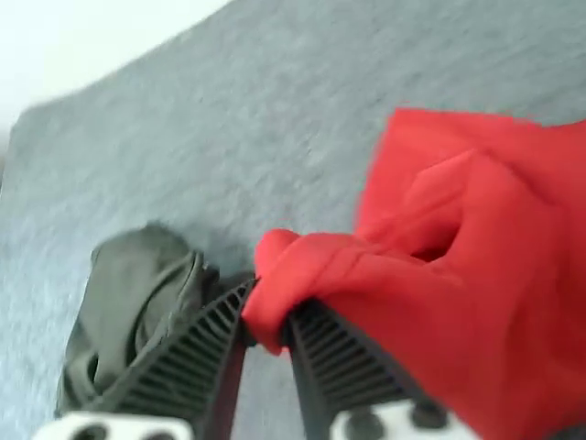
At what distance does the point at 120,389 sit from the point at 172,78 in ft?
1.49

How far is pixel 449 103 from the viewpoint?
32.0 centimetres

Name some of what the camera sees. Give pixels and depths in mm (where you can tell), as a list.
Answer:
- dark olive shirt (138, 297): 275 mm
- red shirt (458, 266)

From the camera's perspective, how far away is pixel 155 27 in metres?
0.50

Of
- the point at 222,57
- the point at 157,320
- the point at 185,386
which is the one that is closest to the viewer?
the point at 185,386

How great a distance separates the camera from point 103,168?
0.47 meters

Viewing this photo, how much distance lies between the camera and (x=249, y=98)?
0.41 metres

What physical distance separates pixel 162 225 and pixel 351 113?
20.4 centimetres

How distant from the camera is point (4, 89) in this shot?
535 mm

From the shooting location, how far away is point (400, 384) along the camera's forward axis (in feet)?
0.28

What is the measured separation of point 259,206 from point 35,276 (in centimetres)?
27.7

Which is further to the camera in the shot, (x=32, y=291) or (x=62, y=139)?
(x=62, y=139)

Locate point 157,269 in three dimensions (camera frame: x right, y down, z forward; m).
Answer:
(-0.092, 0.033, 0.283)

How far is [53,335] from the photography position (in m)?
0.41

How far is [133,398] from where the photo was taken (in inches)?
3.19

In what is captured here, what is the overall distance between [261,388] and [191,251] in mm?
110

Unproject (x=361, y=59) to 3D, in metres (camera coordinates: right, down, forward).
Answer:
(0.062, -0.145, 0.371)

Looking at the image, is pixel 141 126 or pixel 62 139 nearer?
pixel 141 126
